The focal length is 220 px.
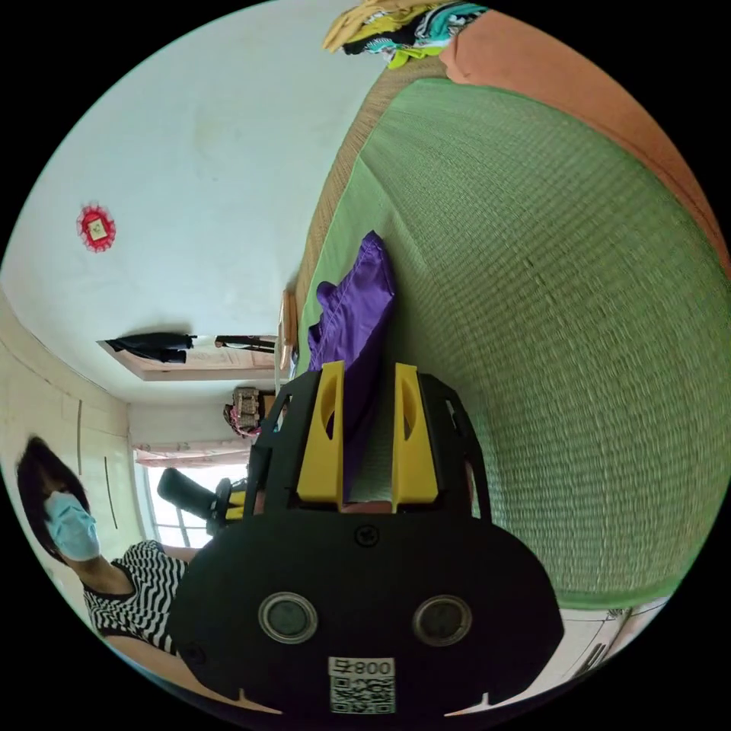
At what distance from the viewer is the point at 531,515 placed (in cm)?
13.4

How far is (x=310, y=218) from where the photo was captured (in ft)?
3.063

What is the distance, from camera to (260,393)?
3.366 m

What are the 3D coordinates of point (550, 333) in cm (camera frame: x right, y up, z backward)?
(14.0, 3.0, -13.1)

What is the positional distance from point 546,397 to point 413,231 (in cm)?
27.1

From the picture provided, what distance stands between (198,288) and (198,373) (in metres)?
2.033

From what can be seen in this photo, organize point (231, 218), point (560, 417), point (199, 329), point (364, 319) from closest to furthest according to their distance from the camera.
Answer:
point (560, 417)
point (364, 319)
point (231, 218)
point (199, 329)

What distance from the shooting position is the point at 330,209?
2.186 ft

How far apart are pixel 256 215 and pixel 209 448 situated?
4183 millimetres

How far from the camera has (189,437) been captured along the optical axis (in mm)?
3184

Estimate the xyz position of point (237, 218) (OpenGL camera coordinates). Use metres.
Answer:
(-0.661, 0.764, -0.785)

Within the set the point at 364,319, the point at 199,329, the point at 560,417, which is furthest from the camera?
the point at 199,329

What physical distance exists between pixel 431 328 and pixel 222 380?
10.957 ft

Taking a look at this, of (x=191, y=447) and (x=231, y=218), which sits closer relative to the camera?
(x=231, y=218)

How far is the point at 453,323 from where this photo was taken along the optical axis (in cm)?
22.4

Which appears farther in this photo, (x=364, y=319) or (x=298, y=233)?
(x=298, y=233)

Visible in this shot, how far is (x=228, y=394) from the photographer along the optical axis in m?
3.357

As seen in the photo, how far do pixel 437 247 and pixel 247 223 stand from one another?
1105mm

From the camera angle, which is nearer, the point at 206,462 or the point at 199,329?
the point at 199,329

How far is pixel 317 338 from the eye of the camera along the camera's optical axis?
0.749 metres

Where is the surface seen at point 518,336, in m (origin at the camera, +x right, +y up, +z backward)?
(0.127, 0.030, -0.157)

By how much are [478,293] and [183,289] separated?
1.690m

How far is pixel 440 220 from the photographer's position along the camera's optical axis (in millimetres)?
223
